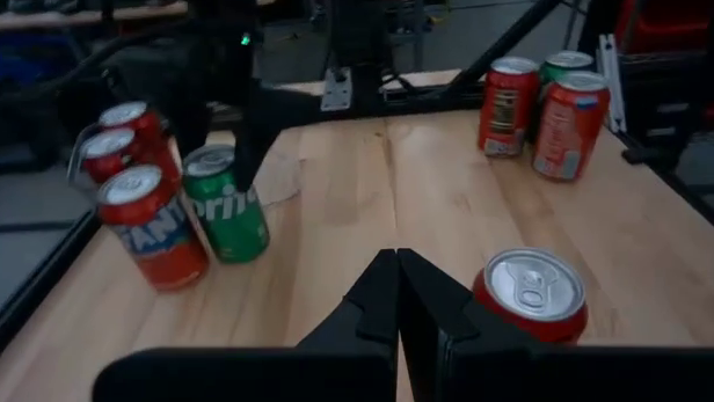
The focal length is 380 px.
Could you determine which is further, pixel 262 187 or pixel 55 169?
pixel 55 169

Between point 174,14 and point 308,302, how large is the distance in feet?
8.227

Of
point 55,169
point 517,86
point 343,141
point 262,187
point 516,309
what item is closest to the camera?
point 516,309

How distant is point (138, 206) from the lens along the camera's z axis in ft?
1.074

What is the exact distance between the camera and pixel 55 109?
2.154 metres

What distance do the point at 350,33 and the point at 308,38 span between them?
3.601 meters

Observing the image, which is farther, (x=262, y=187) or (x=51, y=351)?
(x=262, y=187)

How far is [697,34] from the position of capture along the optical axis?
1309 mm

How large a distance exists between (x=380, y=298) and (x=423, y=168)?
0.468 m

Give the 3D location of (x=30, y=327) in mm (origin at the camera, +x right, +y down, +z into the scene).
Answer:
(-332, 129, 379)

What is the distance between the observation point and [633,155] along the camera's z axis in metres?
0.497

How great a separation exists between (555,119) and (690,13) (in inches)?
56.46

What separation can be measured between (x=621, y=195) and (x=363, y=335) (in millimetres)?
502

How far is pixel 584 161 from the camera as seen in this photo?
456mm

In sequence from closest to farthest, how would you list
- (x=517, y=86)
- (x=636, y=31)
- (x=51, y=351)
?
(x=51, y=351) → (x=517, y=86) → (x=636, y=31)

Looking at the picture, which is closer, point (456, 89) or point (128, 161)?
point (128, 161)

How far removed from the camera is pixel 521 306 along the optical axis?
0.207m

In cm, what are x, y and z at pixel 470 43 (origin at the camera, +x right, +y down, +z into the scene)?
(102.8, -143.4, 339.9)

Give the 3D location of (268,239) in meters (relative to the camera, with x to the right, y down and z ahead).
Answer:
(-0.103, 0.045, 0.437)

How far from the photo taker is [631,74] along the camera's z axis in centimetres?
62.6

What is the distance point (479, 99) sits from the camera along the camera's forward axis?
64.1 cm

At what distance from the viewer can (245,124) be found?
312 mm

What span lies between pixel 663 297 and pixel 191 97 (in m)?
0.468
